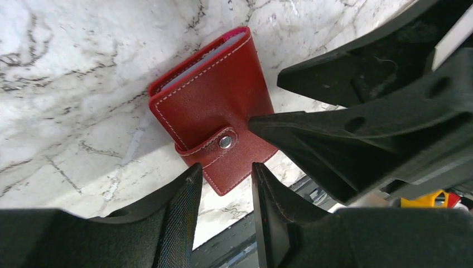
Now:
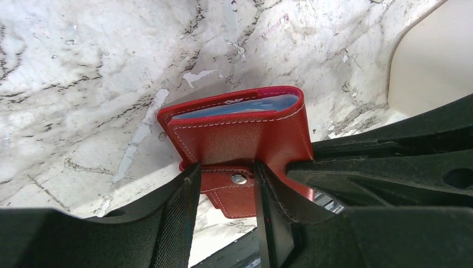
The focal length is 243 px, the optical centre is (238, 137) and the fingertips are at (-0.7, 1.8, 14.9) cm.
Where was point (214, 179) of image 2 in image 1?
[205, 155]
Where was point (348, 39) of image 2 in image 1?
[327, 38]
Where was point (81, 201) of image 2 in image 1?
[92, 183]
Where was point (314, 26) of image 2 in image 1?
[297, 25]
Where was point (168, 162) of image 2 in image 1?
[166, 144]
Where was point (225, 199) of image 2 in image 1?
[216, 173]
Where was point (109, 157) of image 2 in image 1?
[119, 141]
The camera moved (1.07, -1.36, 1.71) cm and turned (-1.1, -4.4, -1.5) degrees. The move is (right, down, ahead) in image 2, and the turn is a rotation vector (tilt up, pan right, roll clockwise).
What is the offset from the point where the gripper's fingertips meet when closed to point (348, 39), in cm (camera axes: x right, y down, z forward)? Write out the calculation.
Same point in image 1: (327, 38)
Lens distortion: small
With the camera's turn undone = (327, 38) rotated by (1.1, 4.4, 1.5) degrees = (352, 32)
Shift in y = 32 - 39 = -7 px, too small to triangulate
Depth by eye: about 18.8 cm
Right of the camera = (x - centre x) * depth / focal length = (348 - 238) * 18.8 / 243 = 8.5 cm
Down from the camera = (y - centre y) * depth / focal length = (39 - 137) * 18.8 / 243 = -7.6 cm
Offset = (right, down, depth) - fingertips = (8.5, -7.6, 18.8) - (-0.7, 1.8, 14.9) = (9.2, -9.4, 3.9) cm
Is that point where the fingertips would close? no
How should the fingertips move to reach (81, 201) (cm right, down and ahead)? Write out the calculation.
Same point in image 1: (92, 183)
Lens distortion: small
With the camera's turn undone = (92, 183) rotated by (1.1, 4.4, 1.5) degrees = (116, 173)
Shift in x = 116 - 81 = 35 px
Pixels from centre = 116 - 238 = -122 px
Depth = (focal length * move right - pixels from centre * move ahead) / shift = (243 * 1.07 - (-122) * 1.71) / 35 = (260.01 - (-208.62)) / 35 = 468.63 / 35 = 13.4 cm
Right of the camera: about -8.8 cm
Down from the camera: about 3.6 cm
Offset = (right, down, depth) - fingertips = (-8.8, 3.6, 13.4) - (-0.7, 1.8, 14.9) = (-8.1, 1.8, -1.5) cm
Is that point where the fingertips would close? no
